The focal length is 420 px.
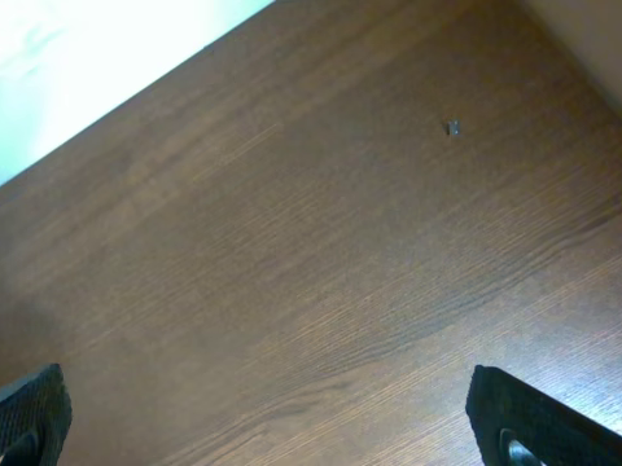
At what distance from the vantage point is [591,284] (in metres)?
0.42

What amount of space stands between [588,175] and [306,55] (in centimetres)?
32.2

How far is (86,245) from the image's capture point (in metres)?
0.48

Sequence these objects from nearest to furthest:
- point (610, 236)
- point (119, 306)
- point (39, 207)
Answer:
1. point (610, 236)
2. point (119, 306)
3. point (39, 207)

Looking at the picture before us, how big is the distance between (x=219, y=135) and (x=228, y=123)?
17mm

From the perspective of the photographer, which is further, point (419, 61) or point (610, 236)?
point (419, 61)

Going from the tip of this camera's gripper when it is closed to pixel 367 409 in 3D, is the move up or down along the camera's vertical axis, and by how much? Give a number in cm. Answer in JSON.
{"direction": "down", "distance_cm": 14.1}

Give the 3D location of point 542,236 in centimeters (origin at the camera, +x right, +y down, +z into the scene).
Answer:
(22.7, 0.3, 43.5)

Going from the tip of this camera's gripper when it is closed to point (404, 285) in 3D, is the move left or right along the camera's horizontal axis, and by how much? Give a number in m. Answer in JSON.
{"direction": "right", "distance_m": 0.104}

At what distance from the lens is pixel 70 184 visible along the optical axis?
0.50 meters

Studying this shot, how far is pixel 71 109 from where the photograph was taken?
1.535 ft

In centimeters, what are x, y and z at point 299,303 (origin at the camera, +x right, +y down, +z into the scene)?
(-1.3, 7.5, 44.7)

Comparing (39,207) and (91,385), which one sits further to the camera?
(39,207)

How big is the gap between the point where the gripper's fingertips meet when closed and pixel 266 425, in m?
0.38

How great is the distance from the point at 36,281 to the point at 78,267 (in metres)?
0.06

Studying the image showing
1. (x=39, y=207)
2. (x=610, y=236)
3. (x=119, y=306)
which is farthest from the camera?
(x=39, y=207)

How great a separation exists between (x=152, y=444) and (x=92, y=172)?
1.062ft

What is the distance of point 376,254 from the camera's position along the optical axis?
0.45 metres

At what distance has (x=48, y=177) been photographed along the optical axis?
50.0 centimetres

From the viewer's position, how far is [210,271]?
0.46m

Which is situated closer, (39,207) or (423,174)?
(423,174)

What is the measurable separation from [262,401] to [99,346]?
0.20m

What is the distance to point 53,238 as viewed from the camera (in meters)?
0.49

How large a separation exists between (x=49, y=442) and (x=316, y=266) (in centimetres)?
37.5

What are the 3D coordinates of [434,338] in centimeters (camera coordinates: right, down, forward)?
(12.1, 10.5, 42.9)

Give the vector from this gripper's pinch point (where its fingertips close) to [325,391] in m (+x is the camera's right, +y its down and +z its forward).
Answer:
(0.023, 0.127, 0.336)

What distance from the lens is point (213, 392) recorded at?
1.443 ft
